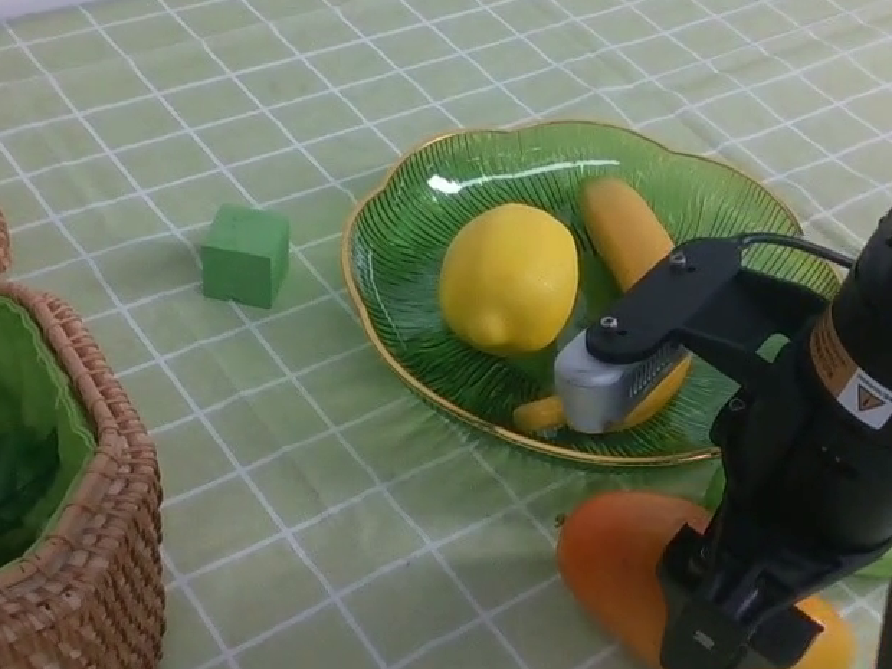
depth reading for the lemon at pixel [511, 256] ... 593 mm.
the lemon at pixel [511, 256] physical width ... 65 mm.
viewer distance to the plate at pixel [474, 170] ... 711 mm.
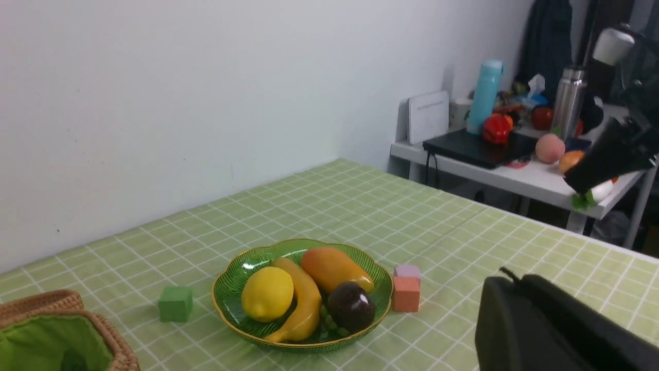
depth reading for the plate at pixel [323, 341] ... 584 mm.
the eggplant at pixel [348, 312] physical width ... 66 mm.
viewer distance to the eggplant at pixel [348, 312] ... 575 mm.
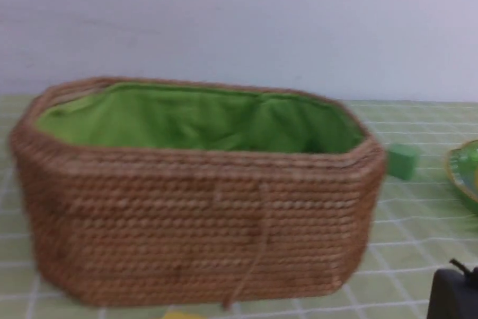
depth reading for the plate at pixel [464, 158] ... 599 mm.
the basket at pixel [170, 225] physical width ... 241 mm.
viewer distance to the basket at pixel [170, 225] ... 303 mm.
